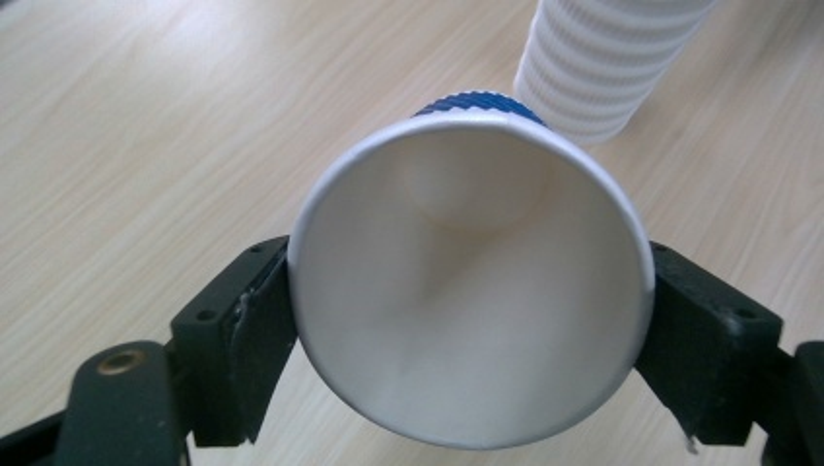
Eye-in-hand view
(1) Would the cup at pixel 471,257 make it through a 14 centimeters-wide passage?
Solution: yes
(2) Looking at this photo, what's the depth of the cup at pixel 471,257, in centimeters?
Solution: Roughly 13.4 centimeters from the viewpoint.
